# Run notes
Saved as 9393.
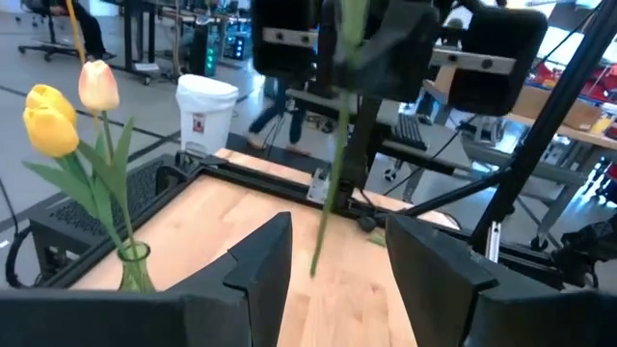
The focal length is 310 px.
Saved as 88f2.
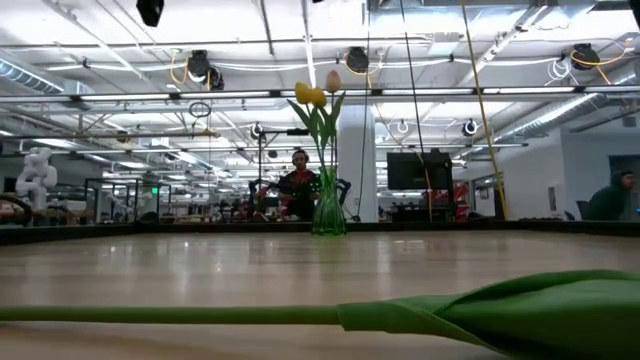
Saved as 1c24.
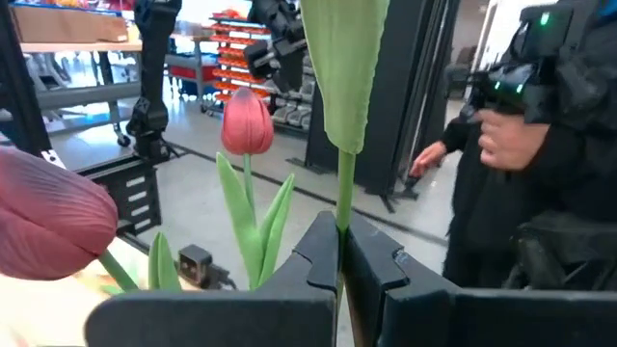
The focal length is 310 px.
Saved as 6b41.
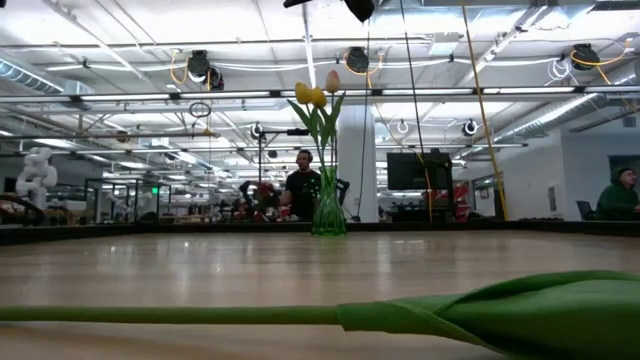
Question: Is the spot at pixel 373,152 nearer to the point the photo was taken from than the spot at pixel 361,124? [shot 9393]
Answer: No.

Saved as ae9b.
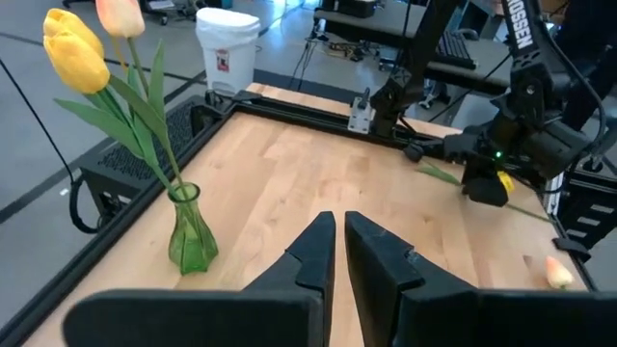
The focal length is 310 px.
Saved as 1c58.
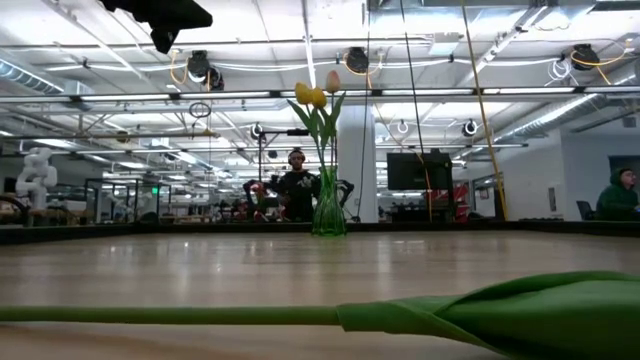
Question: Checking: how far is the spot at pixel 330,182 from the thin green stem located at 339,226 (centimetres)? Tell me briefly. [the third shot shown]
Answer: It's about 264.9 cm.

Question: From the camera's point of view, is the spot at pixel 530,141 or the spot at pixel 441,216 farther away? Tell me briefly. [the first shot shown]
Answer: It would be the spot at pixel 441,216.

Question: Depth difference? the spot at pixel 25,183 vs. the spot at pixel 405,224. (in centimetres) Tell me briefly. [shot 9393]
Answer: Something like 192.2 cm.

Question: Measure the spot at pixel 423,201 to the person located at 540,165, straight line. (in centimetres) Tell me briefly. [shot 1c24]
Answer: Around 226.1 cm, point to point.

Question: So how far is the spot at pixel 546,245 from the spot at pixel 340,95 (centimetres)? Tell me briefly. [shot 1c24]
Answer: Looks like 47.0 cm.

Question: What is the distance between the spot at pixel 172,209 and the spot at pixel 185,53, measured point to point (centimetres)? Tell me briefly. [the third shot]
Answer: I get 283.3 cm.

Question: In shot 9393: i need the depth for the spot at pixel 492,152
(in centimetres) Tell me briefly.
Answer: Approximately 237.5 cm.

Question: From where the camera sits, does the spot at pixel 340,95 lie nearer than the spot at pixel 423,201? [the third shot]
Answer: Yes.

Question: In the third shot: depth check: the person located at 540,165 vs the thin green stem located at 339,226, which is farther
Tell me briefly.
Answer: The person is further.

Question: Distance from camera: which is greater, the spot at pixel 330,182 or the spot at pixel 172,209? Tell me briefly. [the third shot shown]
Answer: The spot at pixel 330,182 is farther.

